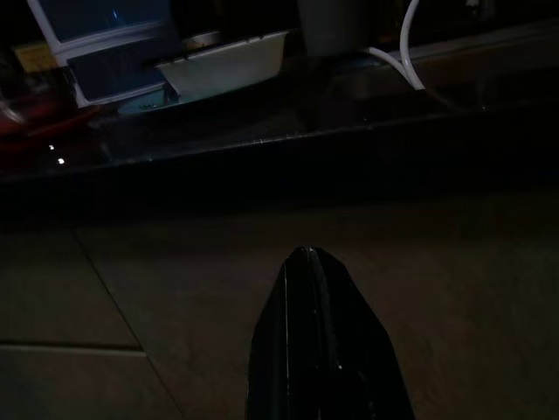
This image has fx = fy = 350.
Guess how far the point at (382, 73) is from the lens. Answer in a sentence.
Along the camera's viewing axis, the point at (382, 73) is 57 cm out.
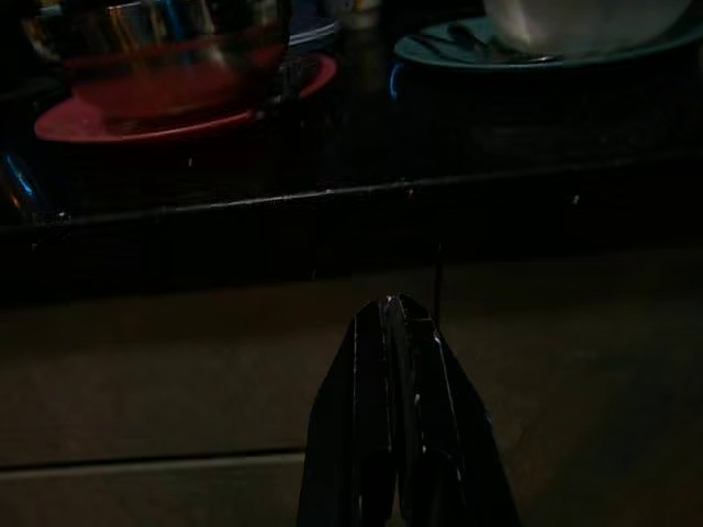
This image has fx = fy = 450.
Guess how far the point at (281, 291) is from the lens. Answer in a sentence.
Along the camera's viewing axis, the point at (281, 291) is 26 cm out.
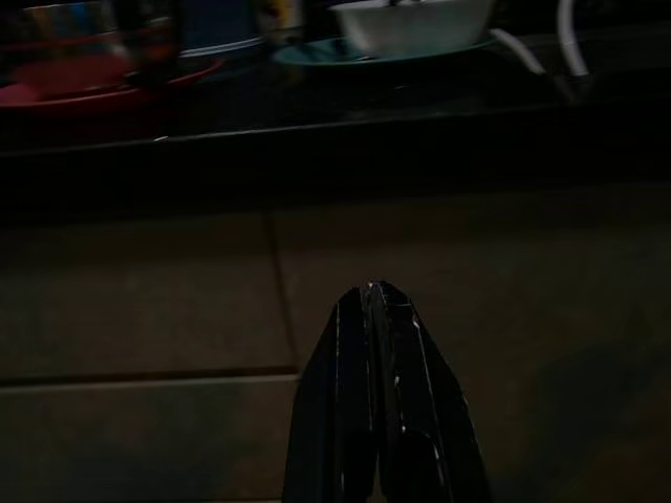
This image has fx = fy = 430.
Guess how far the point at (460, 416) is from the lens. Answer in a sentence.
Along the camera's viewing axis, the point at (460, 416) is 7 cm out.
